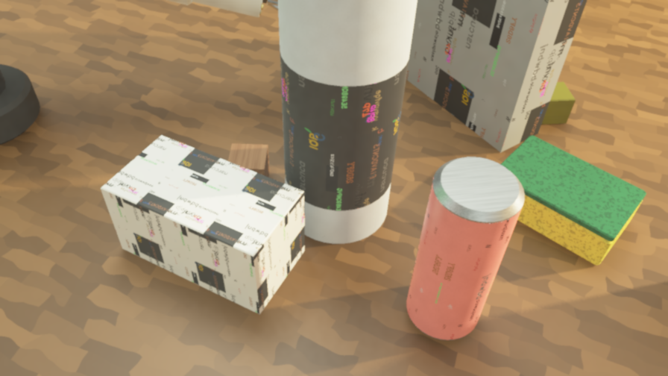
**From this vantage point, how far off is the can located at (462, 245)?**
13.0 in.

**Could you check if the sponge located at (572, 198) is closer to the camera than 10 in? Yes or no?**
No.

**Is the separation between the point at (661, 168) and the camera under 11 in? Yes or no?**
No.

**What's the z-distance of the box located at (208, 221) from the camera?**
15.2 in.

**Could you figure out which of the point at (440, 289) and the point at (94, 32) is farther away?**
The point at (94, 32).

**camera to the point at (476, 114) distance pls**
22.1 in.

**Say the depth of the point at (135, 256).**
17.8 in.

